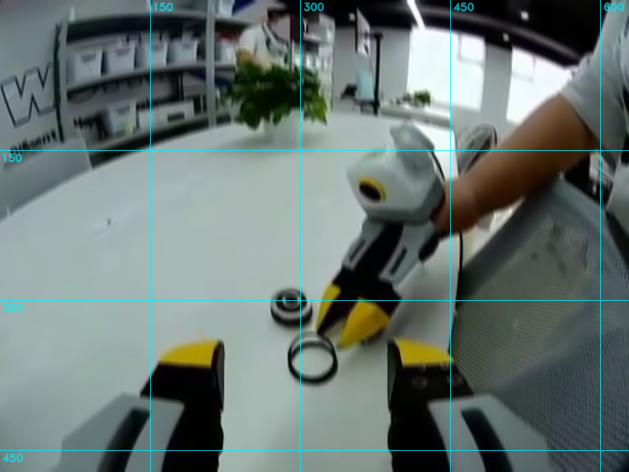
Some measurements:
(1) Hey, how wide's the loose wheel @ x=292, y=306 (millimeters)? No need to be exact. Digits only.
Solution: 43
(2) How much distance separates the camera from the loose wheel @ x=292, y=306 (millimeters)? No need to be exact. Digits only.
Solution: 245
